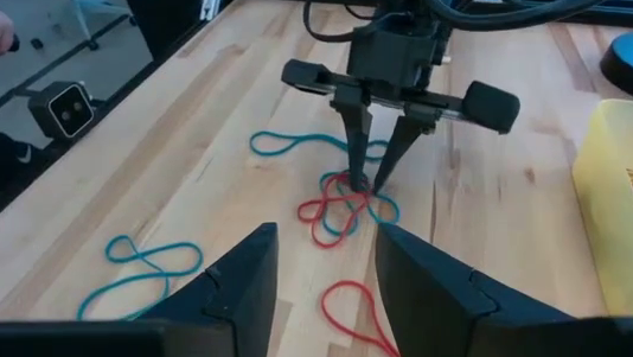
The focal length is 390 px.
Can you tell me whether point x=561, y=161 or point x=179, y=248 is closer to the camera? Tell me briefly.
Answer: Point x=179, y=248, I think.
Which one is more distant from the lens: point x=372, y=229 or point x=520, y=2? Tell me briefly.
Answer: Looks like point x=520, y=2.
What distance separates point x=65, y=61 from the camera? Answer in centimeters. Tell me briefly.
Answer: Looks like 237.0 cm.
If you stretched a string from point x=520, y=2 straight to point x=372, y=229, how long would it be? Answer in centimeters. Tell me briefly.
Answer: ~50.8 cm
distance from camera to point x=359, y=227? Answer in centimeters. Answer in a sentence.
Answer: I'd say 31.9 cm.
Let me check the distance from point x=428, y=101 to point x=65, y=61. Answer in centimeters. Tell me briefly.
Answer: Around 275.7 cm, point to point.
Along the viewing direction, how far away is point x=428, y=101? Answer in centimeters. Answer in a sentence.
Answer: Its depth is about 30.4 cm.
